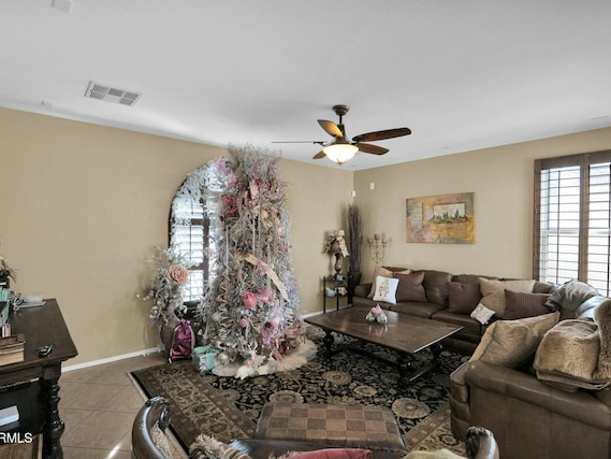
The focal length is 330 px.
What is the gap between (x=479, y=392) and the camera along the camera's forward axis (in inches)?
85.7

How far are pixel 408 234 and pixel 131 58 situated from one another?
4.57 meters

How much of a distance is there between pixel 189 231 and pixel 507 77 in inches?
144

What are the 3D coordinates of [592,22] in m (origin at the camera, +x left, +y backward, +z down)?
(-1.63, -1.90, -1.18)

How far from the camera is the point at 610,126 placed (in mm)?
3733

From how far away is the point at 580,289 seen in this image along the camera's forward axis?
134 inches

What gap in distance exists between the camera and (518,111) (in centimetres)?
333

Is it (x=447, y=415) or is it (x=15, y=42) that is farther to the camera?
(x=447, y=415)

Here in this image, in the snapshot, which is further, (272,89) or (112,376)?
(112,376)

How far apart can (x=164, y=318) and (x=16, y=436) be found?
205 cm

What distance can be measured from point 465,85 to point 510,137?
1954mm

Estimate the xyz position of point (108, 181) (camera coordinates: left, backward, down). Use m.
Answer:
(2.21, -3.63, -0.54)

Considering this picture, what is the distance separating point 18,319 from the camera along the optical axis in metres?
2.36

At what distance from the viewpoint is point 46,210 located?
3.27 meters

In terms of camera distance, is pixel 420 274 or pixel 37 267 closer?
pixel 37 267

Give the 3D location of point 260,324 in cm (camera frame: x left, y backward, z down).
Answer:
(47, -340, 98)

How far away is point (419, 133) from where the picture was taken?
407cm

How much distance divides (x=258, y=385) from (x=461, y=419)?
1.72 m

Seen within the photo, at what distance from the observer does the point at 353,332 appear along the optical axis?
330 cm

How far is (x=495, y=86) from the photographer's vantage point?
9.02ft

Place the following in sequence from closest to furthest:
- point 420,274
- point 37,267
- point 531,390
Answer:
point 531,390 < point 37,267 < point 420,274

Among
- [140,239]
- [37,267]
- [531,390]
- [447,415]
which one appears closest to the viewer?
[531,390]

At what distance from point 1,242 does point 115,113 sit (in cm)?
162
